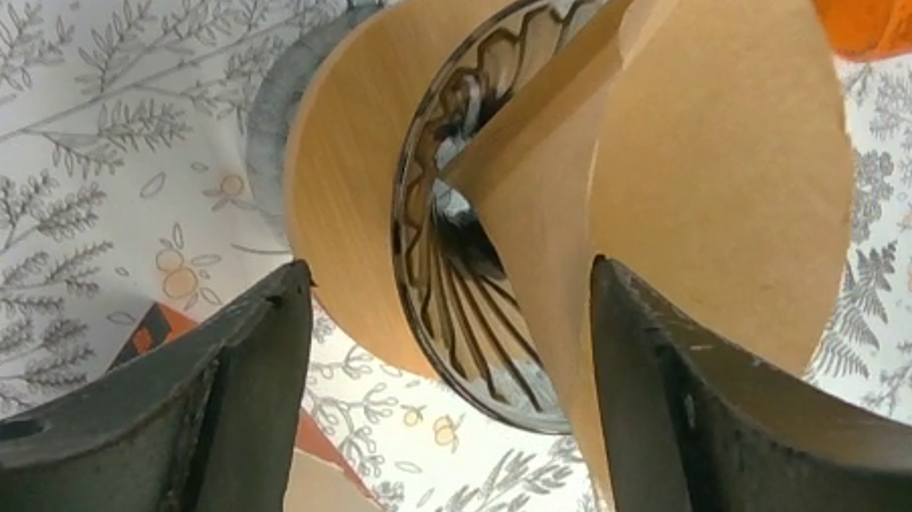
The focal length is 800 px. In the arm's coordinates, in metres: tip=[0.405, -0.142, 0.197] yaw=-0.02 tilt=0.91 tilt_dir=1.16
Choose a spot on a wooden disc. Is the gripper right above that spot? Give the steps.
Wooden disc: at (358, 104)
Where the gripper would land: (401, 265)
Error right in the picture ≈ 0.008 m, after correcting for the viewing angle (in raw pixels, the point is left of the landing spot)
Error up in the picture ≈ 0.037 m
Picture right, in the arm's axes = (cos(yaw), sin(yaw)) = (cos(-0.02), sin(-0.02)) = (1.000, -0.020)
Picture up, in the arm's axes = (-sin(yaw), cos(yaw)) = (0.020, 1.000)
Move = error right · picture right + error up · picture up = 0.008 · (1.000, -0.020) + 0.037 · (0.020, 1.000) = (0.009, 0.037) m
Target = tip + move = (0.405, -0.142) + (0.009, 0.037) = (0.414, -0.105) m
Length of the move = √(0.009² + 0.037²) = 0.038 m
Lined up (within 0.02 m)? 0.038 ≥ 0.02, so no
